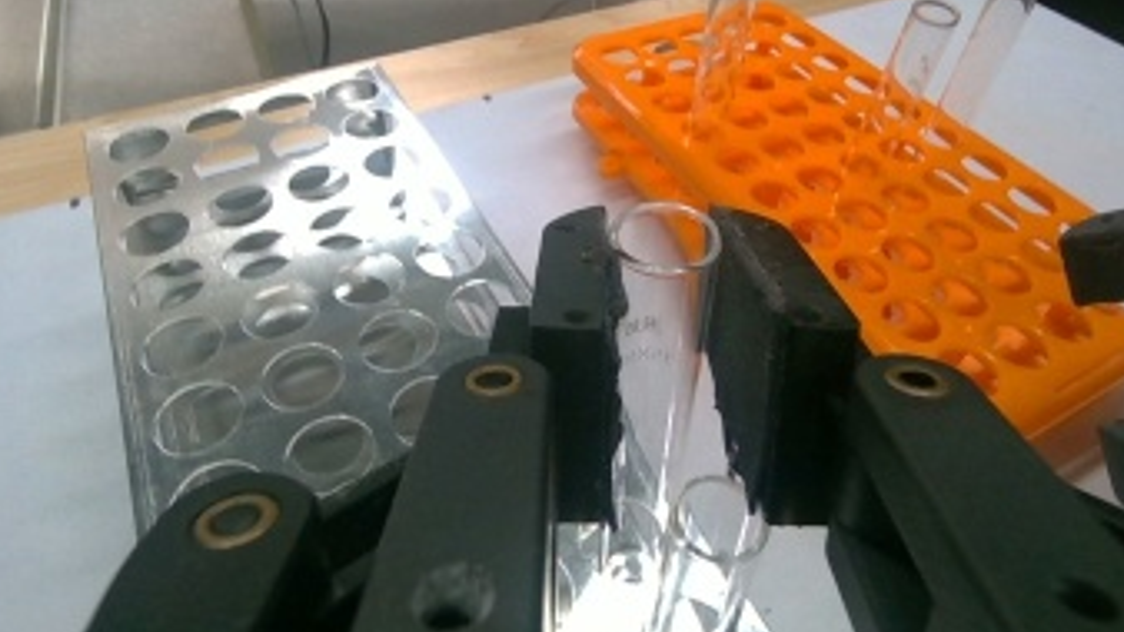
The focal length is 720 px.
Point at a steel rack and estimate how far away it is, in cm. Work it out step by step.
Pixel: (237, 311)
Edges: (111, 322), (508, 254)
Span in the image = sqrt((508 - 111)**2 + (322 - 254)**2) = 403 px
Physical span ~ 10.2 cm
Distance from the camera = focal length * physical span / span in the image = 720 * 10.2 / 403 = 18.2 cm
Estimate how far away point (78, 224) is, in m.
0.309
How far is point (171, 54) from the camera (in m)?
1.750
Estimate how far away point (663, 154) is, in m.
0.291
